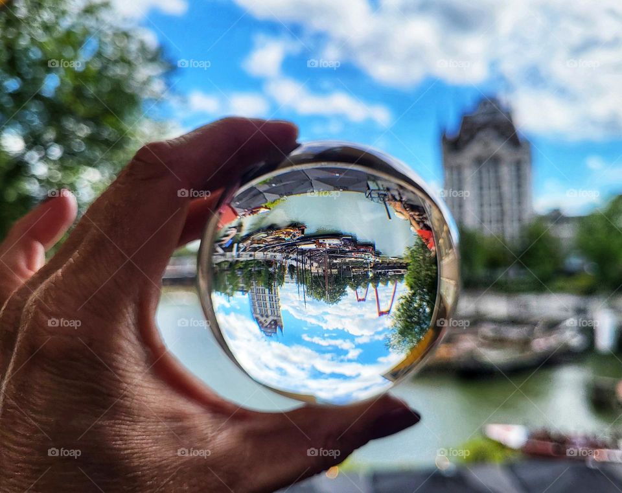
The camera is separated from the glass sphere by 0.209m.
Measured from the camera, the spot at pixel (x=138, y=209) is 0.230m away.
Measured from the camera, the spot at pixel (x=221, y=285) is 0.213m away.
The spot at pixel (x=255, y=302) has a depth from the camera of 0.210m.
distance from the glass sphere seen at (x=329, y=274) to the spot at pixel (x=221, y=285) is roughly 0.033m
